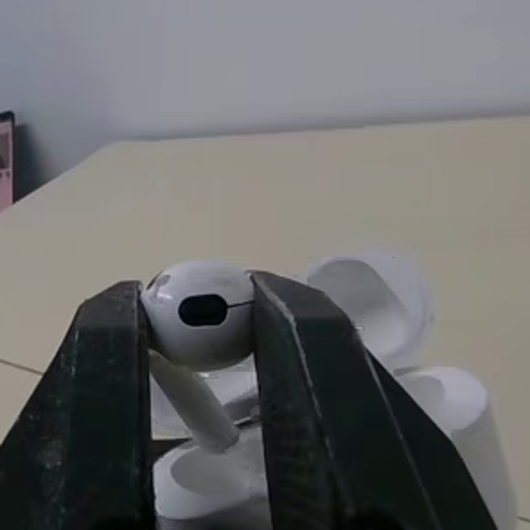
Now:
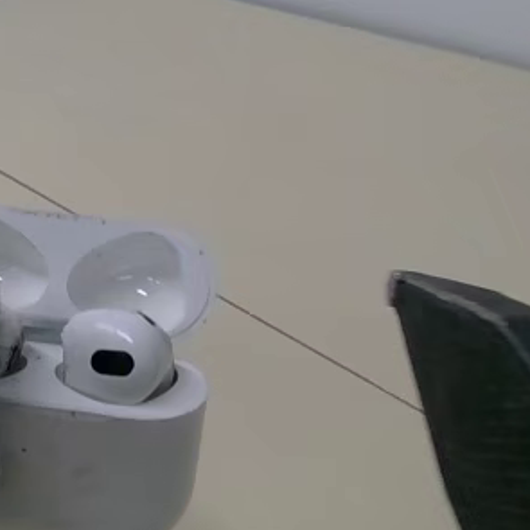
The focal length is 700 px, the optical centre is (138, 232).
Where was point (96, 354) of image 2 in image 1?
moved
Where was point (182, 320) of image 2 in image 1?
moved
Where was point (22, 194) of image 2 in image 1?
hidden
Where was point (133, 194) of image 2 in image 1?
hidden
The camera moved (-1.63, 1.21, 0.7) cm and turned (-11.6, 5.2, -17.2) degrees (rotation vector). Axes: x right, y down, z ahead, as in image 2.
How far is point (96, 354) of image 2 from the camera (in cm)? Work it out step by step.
Same point in image 1: it moved, so can't triangulate
Depth by eye ≈ 10.0 cm
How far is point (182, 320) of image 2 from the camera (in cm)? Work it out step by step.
Same point in image 1: it moved, so can't triangulate
Depth by eye ≈ 10.5 cm
